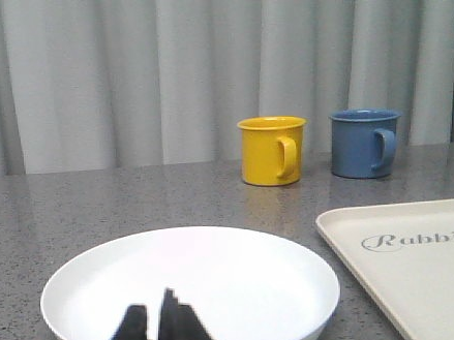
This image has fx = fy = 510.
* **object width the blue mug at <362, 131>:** 0.07 m
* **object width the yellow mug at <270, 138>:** 0.06 m
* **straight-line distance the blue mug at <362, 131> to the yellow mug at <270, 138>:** 0.10 m
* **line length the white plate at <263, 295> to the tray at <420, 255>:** 0.12 m
